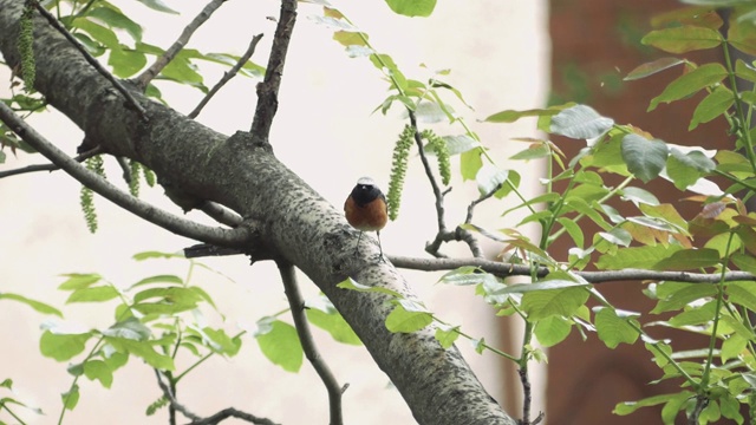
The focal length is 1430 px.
the bird camera range = 1.6 meters
the thin twig at <441, 207> longest dimension = 0.2 meters
max dimension of the green leaf at <636, 257> = 0.1 meters
distance from the green leaf at <636, 257> to the bird at <366, 209> = 0.3 meters
